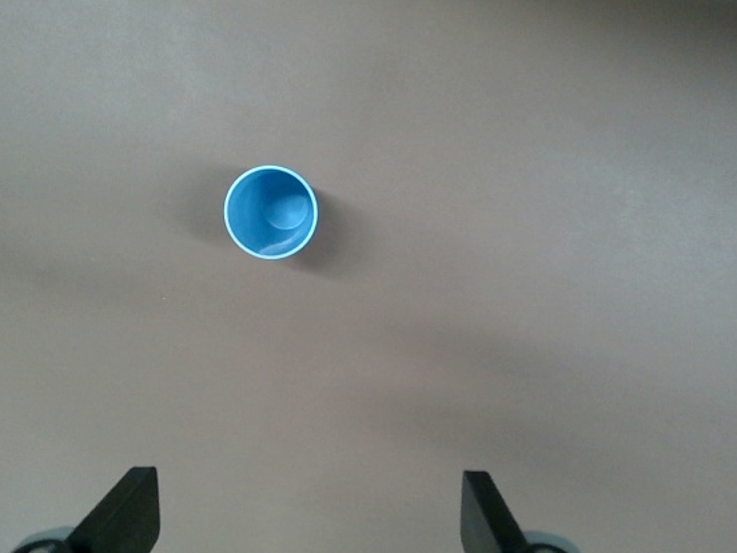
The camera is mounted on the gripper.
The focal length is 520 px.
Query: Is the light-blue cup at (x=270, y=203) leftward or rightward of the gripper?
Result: left
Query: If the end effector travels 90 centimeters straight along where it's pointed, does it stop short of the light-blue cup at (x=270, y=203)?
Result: no
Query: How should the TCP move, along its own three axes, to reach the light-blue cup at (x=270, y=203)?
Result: left 6.7 centimeters, up 10.8 centimeters, forward 38.7 centimeters
